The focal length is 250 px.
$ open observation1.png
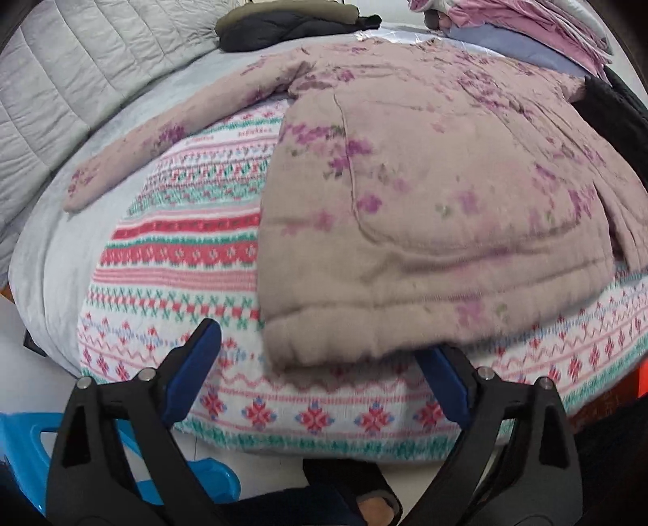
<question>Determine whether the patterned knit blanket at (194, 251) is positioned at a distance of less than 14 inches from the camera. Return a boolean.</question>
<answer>true</answer>
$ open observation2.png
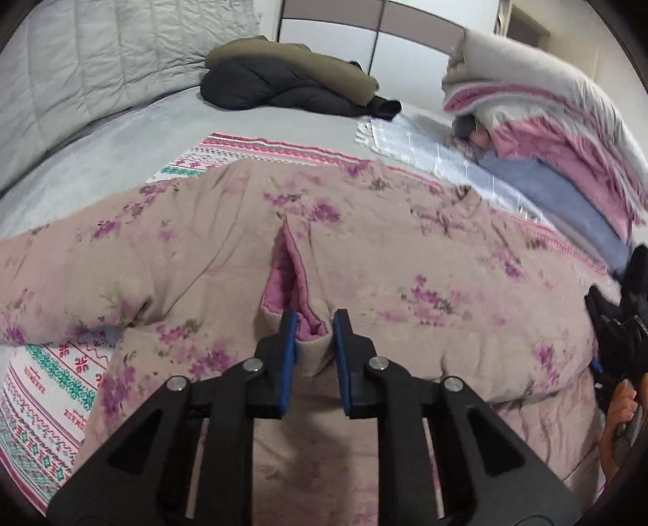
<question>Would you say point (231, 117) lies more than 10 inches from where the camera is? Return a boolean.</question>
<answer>true</answer>
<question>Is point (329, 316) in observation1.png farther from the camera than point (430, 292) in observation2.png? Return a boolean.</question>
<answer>false</answer>
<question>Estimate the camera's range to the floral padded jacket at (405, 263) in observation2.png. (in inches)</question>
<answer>8.6 inches</answer>
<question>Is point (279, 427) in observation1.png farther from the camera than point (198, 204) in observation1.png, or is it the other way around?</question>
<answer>point (198, 204) in observation1.png</answer>
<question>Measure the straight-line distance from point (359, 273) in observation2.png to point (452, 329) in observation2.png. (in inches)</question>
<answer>3.6 inches</answer>
